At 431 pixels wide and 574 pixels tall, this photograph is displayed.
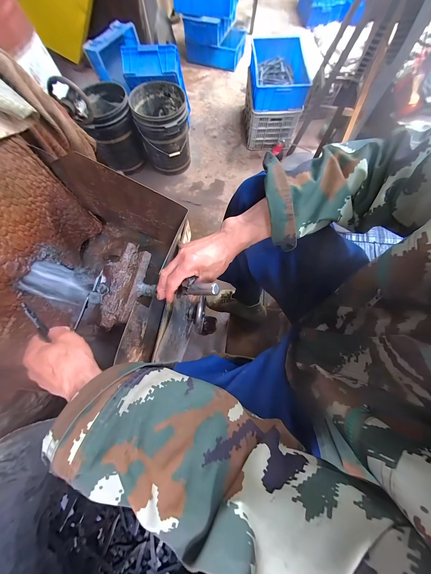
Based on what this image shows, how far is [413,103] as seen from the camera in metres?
1.051

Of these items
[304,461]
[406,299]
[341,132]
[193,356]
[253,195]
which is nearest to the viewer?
[304,461]

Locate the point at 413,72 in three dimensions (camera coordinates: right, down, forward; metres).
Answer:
(1.046, -1.132, 1.042)

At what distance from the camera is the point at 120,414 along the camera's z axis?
0.187 meters

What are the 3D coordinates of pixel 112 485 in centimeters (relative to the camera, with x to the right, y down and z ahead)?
(-9.8, 19.0, 18.8)

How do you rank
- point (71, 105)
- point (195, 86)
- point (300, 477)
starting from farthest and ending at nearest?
point (195, 86)
point (71, 105)
point (300, 477)

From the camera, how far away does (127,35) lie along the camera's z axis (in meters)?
1.416

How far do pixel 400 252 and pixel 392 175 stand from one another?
9.5cm

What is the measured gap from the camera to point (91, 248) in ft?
2.024

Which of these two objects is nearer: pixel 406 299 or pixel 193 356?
pixel 406 299

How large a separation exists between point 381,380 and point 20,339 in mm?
610

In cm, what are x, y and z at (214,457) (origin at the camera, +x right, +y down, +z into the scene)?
(0.0, 15.8, 18.3)

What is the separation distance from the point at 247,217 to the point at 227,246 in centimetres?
6.0

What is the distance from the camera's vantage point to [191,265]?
0.304 m

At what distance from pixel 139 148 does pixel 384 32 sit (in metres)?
1.456

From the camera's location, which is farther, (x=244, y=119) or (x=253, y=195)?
(x=244, y=119)

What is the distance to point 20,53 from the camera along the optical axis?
1.045 meters

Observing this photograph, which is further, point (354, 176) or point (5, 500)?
point (5, 500)

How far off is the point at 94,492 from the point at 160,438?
7.6 centimetres

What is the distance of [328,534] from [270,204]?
0.307 metres

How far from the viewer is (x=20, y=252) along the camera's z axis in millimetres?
377

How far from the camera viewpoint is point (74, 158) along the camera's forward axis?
392 millimetres

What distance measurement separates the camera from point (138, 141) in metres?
1.453
